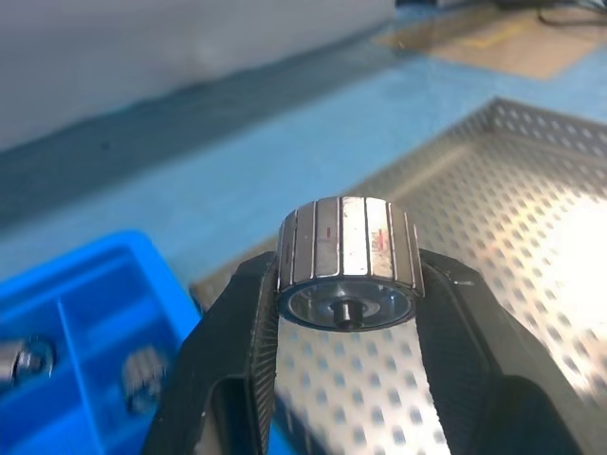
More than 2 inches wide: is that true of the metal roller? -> Nope.
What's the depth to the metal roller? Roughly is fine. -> 3 inches.
